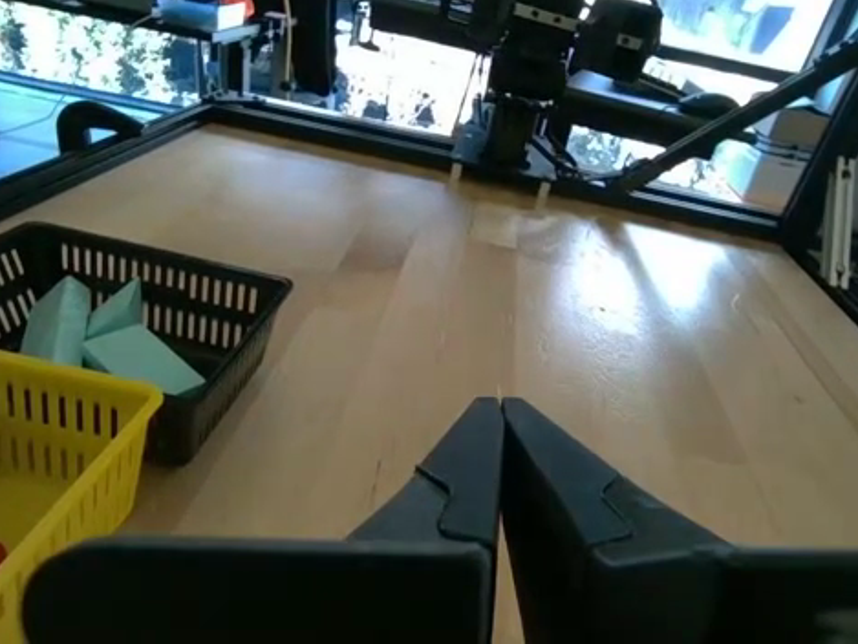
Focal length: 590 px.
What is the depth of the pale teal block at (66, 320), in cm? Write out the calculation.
Actual span ~ 3.2 cm
Edge pixels: (29, 314), (87, 324)
Apparent span = sqrt((87 - 29)**2 + (324 - 314)**2) = 59 px
Distance = focal length * actual span / apparent span = 590 * 3.2 / 59 = 32.0 cm
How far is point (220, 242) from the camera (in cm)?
47.2
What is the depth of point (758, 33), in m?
3.223
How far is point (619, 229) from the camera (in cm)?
68.1
